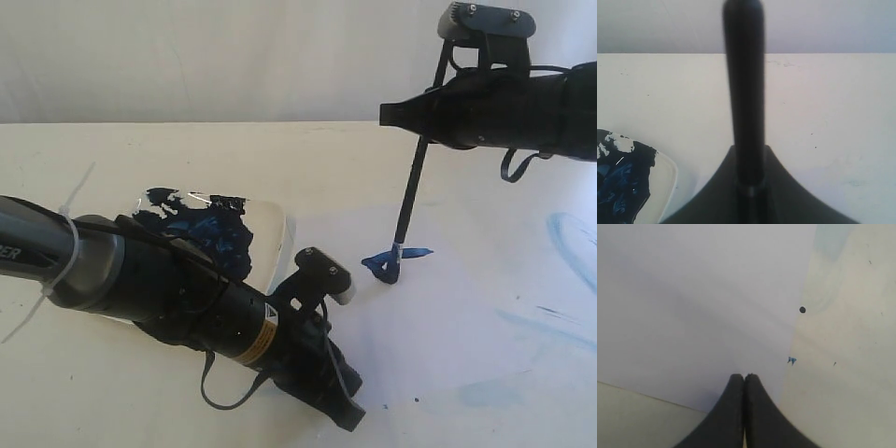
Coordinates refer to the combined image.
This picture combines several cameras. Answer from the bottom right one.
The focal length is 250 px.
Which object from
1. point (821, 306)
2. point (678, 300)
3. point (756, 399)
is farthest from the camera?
point (821, 306)

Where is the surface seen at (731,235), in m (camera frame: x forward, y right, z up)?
(0.147, -0.009, 0.059)

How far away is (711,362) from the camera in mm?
124

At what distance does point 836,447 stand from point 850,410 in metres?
0.021

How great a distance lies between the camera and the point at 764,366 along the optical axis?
0.132m

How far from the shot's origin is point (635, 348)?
115 millimetres

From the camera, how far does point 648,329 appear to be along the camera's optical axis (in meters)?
0.119

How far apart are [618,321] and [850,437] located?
0.131m

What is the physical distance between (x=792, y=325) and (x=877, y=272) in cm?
8.1

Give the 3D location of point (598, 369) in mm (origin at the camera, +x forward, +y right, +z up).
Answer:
(109, -64, -14)

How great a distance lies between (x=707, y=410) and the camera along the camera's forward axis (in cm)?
11.8

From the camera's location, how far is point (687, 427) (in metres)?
0.114

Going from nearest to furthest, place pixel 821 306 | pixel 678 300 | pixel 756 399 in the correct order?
pixel 756 399 < pixel 678 300 < pixel 821 306

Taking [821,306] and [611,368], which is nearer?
[611,368]

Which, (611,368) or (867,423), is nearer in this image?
(611,368)

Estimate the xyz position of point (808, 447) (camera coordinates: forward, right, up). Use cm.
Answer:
(6.6, 1.6, -2.8)

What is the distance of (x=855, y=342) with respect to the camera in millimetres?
154

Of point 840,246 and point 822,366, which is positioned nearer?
point 822,366

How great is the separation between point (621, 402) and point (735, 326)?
6.3cm

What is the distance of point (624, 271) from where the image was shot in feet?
0.404

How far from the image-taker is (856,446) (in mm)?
137

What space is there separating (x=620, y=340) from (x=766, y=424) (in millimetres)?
77

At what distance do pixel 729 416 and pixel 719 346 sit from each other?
51 mm
